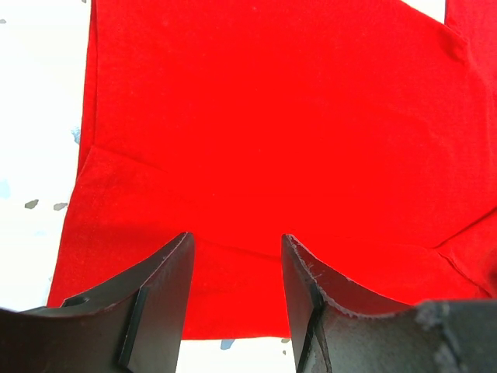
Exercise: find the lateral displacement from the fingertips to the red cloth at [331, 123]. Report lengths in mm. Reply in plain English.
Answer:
To line the gripper up with the red cloth at [331, 123], it needs to move 85 millimeters right.
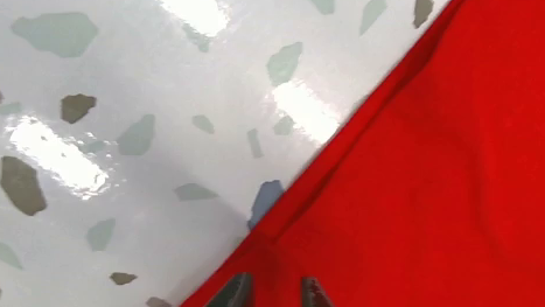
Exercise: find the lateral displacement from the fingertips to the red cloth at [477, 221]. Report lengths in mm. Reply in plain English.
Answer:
To line the gripper up with the red cloth at [477, 221], it needs to move 82 millimeters right.
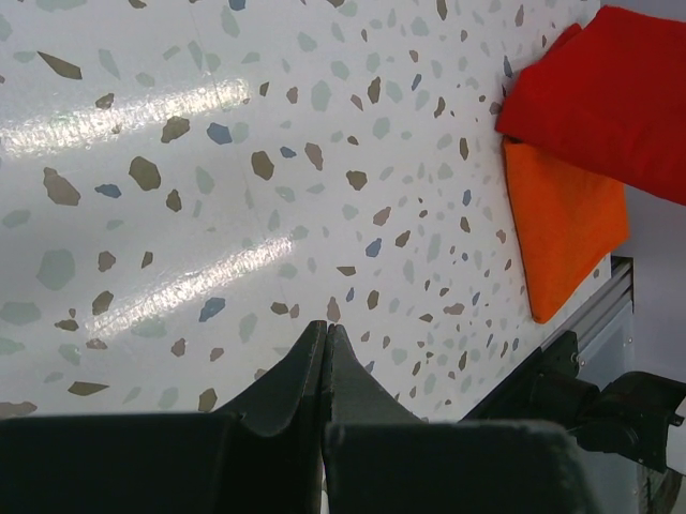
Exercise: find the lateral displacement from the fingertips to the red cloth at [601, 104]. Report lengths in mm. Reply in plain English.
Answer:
To line the gripper up with the red cloth at [601, 104], it needs to move 240 millimeters right.
